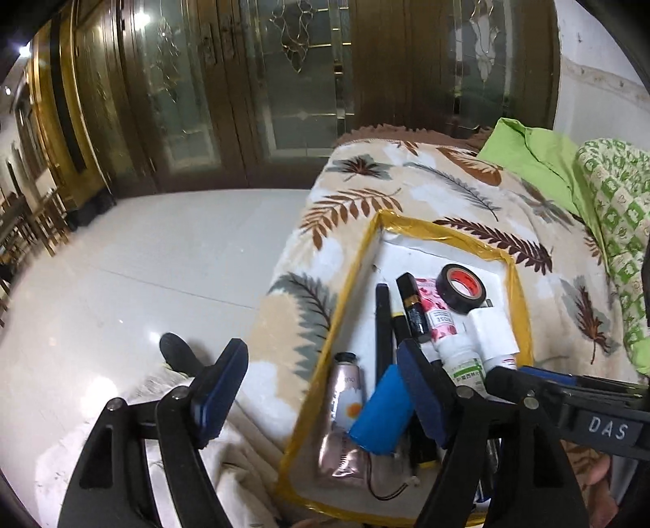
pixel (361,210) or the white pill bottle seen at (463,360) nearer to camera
The white pill bottle seen at (463,360).
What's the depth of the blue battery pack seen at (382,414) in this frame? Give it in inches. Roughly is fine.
6 in.
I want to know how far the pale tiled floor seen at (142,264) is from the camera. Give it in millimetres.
1051 mm.
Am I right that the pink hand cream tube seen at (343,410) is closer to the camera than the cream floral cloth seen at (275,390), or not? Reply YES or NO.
YES.
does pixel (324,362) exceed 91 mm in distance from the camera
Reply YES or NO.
YES.
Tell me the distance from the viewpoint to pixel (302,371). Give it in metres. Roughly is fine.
0.22 m.
